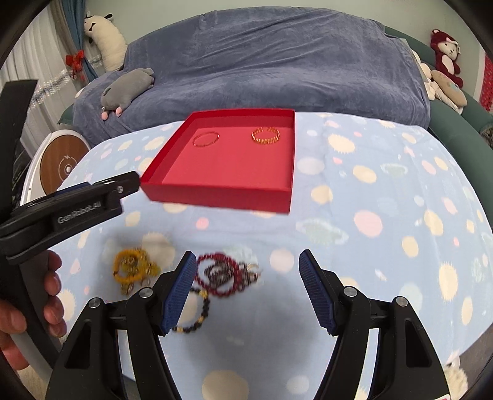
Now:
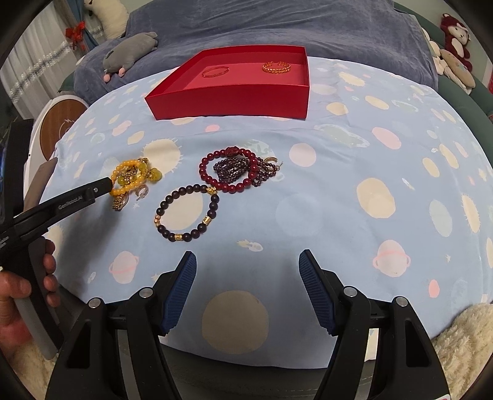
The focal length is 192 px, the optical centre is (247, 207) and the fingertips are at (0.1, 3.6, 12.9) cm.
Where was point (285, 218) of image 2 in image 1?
[263, 320]
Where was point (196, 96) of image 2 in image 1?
[186, 189]
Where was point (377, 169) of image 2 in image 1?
[351, 266]
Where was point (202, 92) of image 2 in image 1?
[192, 187]
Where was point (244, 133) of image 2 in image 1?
[231, 238]
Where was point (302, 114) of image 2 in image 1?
[285, 211]
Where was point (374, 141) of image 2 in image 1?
[354, 233]
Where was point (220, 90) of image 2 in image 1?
[207, 189]
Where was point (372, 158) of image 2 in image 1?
[349, 255]
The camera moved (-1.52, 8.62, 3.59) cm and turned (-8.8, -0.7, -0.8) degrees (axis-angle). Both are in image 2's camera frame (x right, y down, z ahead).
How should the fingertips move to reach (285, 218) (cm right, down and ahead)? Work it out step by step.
Same point in image 1: (263, 320)
Lens distortion: too large to triangulate
Depth: about 16.4 cm
Right of the camera = (x - centre x) * depth / focal length = (285 - 247) * 16.4 / 192 = 3.2 cm
Down from the camera = (y - centre y) * depth / focal length = (218 - 207) * 16.4 / 192 = 0.9 cm
From the fingertips = (right, down, depth) - fingertips = (3.2, 0.9, 16.4) - (0.1, 3.6, 12.9) = (3.1, -2.7, 3.5) cm
Between the fingers? no
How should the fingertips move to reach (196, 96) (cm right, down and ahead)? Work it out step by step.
Same point in image 1: (186, 189)
Lens distortion: too large to triangulate
Depth: about 22.4 cm
Right of the camera: about -6.9 cm
Down from the camera: about -15.2 cm
From the fingertips = (right, down, depth) - fingertips = (-6.9, -15.2, 22.4) - (0.1, 3.6, 12.9) = (-7.0, -18.8, 9.5) cm
Between the fingers? no
